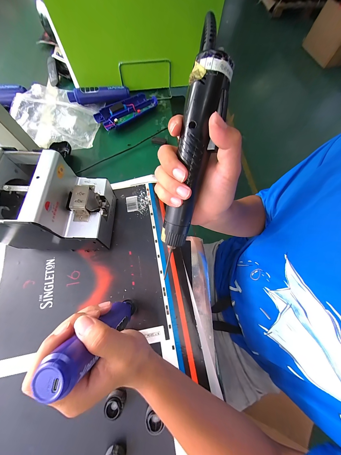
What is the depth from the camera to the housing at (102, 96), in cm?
49.0
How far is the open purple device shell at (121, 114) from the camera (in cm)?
49.3
